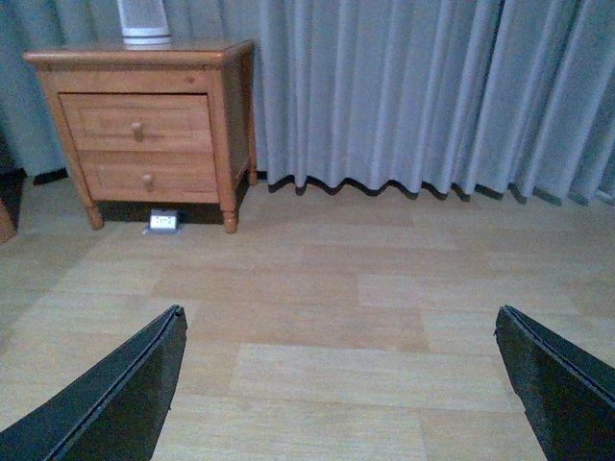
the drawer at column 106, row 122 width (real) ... 14 cm
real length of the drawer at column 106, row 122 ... 37 cm
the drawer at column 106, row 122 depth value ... 97 cm
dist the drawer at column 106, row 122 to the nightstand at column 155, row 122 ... 13 cm
